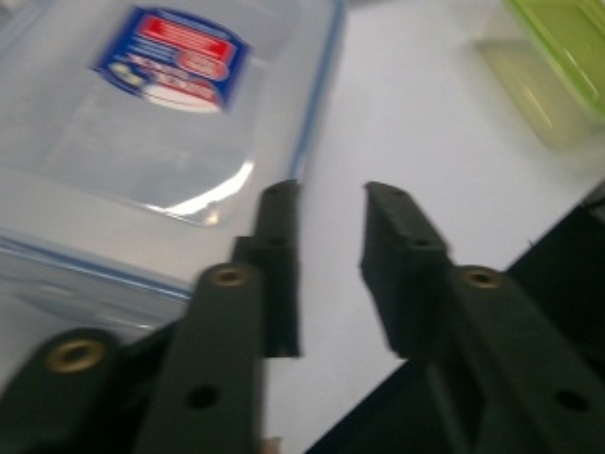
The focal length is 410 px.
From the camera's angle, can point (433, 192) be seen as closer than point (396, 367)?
No

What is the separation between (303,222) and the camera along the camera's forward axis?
0.222 meters

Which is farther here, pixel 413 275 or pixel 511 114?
pixel 511 114

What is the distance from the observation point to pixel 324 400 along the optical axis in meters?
0.181

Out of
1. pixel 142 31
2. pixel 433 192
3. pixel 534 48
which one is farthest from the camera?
pixel 534 48

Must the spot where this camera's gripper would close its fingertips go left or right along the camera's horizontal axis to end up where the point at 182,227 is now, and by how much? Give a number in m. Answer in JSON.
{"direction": "left", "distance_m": 0.043}

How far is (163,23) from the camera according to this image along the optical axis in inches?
6.54

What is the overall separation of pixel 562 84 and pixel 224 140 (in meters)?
0.264

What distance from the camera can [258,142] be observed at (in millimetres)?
153

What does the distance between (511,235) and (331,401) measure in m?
0.161

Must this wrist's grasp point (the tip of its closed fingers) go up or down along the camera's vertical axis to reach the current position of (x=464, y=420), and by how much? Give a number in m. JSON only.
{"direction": "down", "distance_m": 0.037}

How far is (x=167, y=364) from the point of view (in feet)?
0.188

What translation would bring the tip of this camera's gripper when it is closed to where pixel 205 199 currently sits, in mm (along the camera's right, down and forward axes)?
(-38, -5, 29)

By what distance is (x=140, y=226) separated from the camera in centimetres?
12.7

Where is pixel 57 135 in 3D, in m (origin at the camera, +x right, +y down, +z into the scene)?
(-0.079, -0.030, 0.132)

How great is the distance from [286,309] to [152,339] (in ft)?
0.097

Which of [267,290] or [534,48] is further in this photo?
[534,48]

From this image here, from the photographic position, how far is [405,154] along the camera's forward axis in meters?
0.269

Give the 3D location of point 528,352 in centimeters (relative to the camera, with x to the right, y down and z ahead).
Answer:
(3.2, 1.8, 5.8)

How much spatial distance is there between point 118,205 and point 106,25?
7.9cm

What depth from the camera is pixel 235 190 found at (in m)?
0.141

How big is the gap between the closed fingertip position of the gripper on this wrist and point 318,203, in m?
0.124

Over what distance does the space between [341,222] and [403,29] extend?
0.665ft

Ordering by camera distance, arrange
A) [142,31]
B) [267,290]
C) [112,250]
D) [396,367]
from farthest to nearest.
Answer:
1. [396,367]
2. [142,31]
3. [112,250]
4. [267,290]

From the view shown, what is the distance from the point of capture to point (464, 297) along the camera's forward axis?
7.1cm

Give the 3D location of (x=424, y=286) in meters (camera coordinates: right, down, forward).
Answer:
(0.025, 0.012, 0.085)

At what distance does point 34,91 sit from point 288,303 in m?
0.116
